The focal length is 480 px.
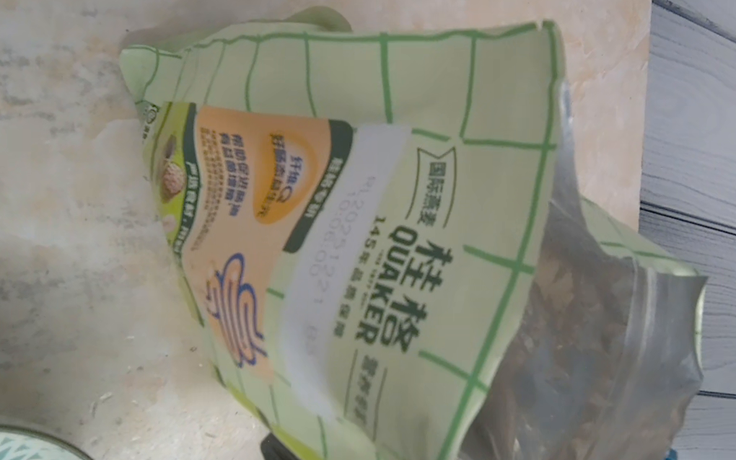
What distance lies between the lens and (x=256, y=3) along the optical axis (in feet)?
0.850

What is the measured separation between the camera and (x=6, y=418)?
23.2 cm

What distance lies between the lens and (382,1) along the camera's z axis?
29.9 centimetres

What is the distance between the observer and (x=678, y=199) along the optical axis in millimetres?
519

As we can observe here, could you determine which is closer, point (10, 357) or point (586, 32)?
point (10, 357)

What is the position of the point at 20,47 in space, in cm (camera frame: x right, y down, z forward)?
(-14.2, -7.1, 21.2)

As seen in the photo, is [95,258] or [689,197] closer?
[95,258]

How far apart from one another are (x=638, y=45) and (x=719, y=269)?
253 millimetres

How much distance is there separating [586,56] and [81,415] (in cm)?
44.3

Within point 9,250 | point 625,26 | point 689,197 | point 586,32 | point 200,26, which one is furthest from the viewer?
point 689,197

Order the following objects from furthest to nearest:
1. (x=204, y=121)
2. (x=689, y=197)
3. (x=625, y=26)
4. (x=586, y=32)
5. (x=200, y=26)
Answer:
(x=689, y=197), (x=625, y=26), (x=586, y=32), (x=200, y=26), (x=204, y=121)

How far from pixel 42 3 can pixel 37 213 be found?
0.273ft

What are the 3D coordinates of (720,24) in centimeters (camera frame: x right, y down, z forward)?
(36.1, -19.7, 45.5)

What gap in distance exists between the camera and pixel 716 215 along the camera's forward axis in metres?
0.500

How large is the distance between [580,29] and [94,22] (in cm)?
37.1

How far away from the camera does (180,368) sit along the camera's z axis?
27.0cm

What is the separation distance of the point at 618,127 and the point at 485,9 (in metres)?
0.214

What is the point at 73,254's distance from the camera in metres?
0.235

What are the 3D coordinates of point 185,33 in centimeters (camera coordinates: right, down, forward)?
(-8.8, -9.0, 24.3)

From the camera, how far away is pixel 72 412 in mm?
246

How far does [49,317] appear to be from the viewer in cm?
23.4

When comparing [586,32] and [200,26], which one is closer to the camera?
[200,26]

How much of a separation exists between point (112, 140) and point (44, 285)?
0.067 metres
